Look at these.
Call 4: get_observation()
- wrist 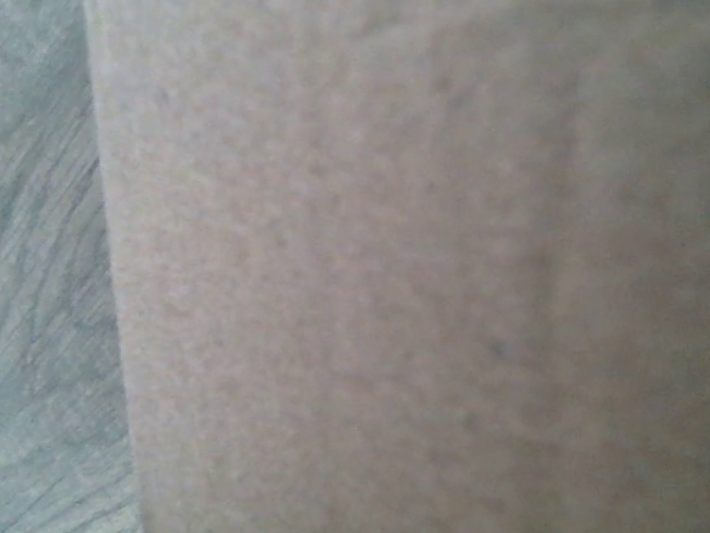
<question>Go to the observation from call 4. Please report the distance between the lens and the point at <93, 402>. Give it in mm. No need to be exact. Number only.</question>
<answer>193</answer>
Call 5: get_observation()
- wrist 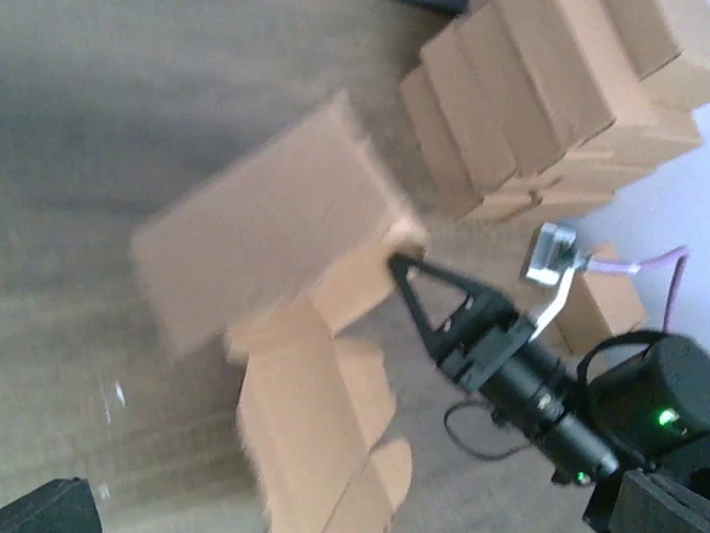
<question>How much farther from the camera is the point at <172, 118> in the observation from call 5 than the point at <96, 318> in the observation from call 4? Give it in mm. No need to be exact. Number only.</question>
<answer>304</answer>
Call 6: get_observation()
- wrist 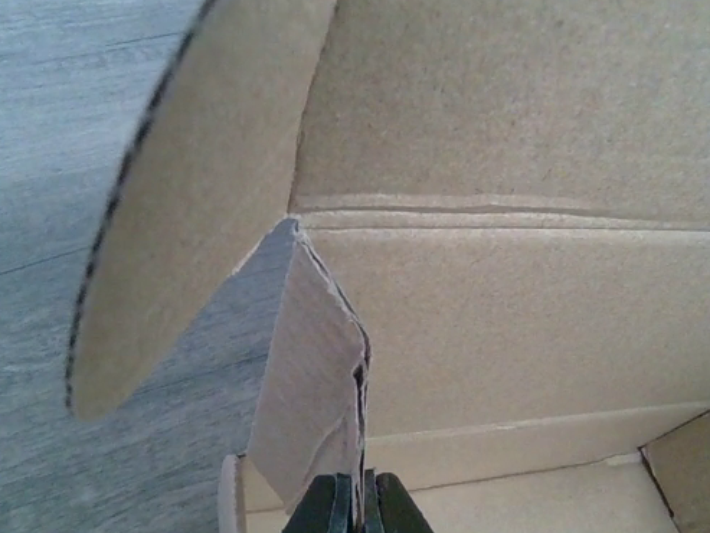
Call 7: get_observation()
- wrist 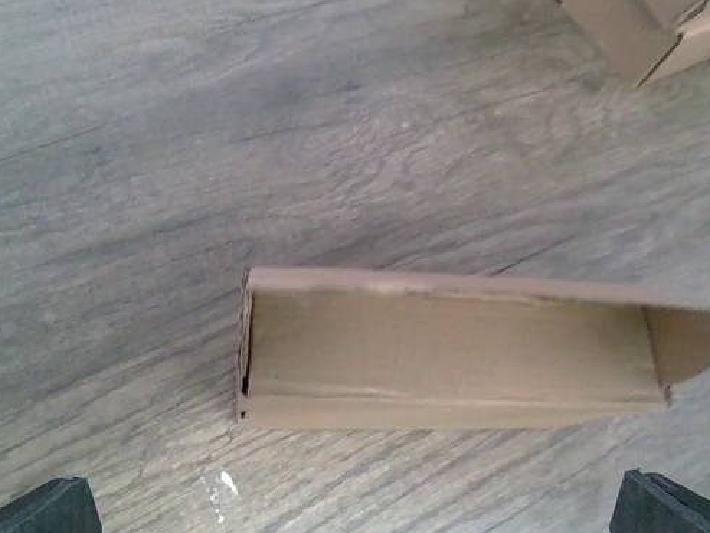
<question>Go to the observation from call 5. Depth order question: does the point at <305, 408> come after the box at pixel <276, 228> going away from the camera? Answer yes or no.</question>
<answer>Yes.</answer>
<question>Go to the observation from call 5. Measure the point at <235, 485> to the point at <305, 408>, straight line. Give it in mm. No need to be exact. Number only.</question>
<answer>148</answer>
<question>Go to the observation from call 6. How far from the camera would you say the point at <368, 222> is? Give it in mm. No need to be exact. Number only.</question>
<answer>89</answer>
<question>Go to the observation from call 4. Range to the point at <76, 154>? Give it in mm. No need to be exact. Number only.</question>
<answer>178</answer>
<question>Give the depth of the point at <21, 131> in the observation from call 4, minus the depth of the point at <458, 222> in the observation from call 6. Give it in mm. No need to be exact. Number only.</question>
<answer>95</answer>
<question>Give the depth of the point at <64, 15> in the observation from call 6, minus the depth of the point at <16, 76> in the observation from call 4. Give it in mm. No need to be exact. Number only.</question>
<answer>146</answer>
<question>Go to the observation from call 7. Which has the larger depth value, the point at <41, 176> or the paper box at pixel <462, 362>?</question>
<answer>point at <41, 176></answer>
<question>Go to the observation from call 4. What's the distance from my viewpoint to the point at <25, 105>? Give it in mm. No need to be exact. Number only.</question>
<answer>185</answer>
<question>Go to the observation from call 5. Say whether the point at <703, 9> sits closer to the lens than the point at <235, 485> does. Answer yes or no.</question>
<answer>No.</answer>
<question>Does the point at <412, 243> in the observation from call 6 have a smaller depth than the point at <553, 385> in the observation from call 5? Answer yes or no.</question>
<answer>Yes.</answer>
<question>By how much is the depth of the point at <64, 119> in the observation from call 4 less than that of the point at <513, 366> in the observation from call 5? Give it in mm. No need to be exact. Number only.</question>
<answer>195</answer>
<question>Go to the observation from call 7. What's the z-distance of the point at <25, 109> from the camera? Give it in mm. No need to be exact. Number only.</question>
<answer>333</answer>
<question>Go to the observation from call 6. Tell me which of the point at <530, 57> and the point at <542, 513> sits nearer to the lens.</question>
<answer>point at <530, 57></answer>
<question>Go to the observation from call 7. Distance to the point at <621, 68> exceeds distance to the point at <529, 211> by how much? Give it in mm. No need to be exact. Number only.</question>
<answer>68</answer>
